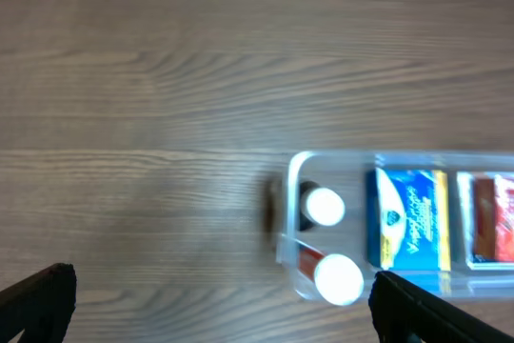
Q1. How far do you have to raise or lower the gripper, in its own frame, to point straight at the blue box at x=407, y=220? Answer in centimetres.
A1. 12.8 down

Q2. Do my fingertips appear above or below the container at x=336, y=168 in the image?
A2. below

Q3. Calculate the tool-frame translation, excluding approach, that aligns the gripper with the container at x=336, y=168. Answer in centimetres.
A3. 14.1 to the right, 9.0 down

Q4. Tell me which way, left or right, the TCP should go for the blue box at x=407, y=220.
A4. right

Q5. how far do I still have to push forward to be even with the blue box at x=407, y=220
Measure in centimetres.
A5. 21.6

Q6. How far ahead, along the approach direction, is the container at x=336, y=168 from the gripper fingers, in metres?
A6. 0.274

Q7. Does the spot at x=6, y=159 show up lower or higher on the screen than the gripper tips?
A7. higher

